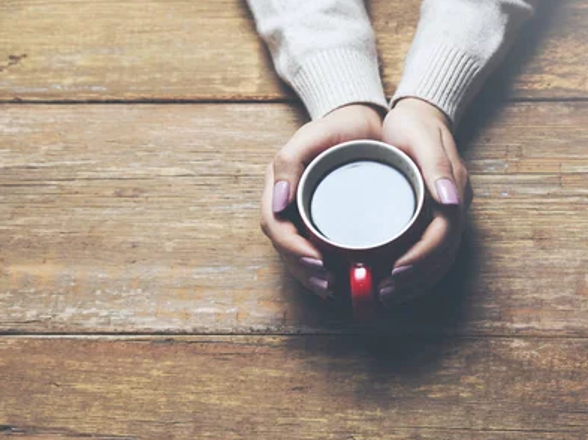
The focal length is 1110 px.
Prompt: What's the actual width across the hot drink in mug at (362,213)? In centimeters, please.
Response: About 8.3 centimeters.

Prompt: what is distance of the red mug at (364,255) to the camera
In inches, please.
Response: Looks like 28.4 inches.

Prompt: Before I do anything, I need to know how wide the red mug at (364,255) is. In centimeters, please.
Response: 8.0 centimeters, roughly.

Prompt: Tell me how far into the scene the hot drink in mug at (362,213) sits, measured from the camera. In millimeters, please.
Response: Estimated at 746 millimeters.

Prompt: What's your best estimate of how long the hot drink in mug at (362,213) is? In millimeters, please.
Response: 121 millimeters.

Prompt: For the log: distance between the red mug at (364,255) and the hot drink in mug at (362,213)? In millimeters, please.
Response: Close to 37 millimeters.

